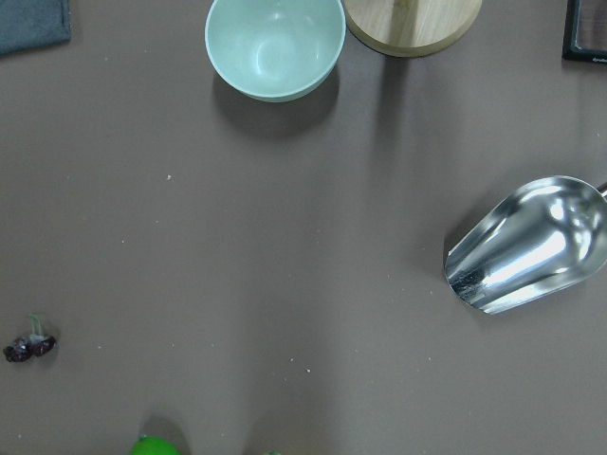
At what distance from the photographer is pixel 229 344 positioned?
0.45 m

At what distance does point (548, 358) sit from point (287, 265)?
0.26m

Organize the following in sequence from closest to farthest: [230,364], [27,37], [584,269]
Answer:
[584,269] → [230,364] → [27,37]

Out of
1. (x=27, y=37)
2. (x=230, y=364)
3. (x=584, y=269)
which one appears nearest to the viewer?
(x=584, y=269)

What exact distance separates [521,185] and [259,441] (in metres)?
0.36

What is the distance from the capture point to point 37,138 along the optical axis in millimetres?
492

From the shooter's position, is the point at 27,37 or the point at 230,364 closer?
the point at 230,364

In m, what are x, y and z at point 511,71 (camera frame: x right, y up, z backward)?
(0.210, 0.157, -0.445)

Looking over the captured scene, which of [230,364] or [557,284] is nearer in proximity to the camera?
[557,284]

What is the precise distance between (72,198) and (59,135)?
0.246ft

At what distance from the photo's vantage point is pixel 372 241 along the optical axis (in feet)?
1.45

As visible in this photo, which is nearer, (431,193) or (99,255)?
(431,193)

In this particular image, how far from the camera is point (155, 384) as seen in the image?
45.0 centimetres

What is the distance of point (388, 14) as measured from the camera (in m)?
0.45

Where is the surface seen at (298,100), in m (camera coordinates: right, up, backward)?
(-0.007, 0.134, -0.465)

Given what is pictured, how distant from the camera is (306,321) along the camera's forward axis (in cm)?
44.1

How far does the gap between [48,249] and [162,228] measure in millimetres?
130

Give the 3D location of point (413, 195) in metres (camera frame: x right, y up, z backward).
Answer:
(0.110, 0.031, -0.443)

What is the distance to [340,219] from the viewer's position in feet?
1.47

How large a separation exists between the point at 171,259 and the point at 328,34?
27.9 centimetres

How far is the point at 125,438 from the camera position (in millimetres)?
447

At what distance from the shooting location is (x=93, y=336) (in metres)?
0.46

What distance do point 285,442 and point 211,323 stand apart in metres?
0.14
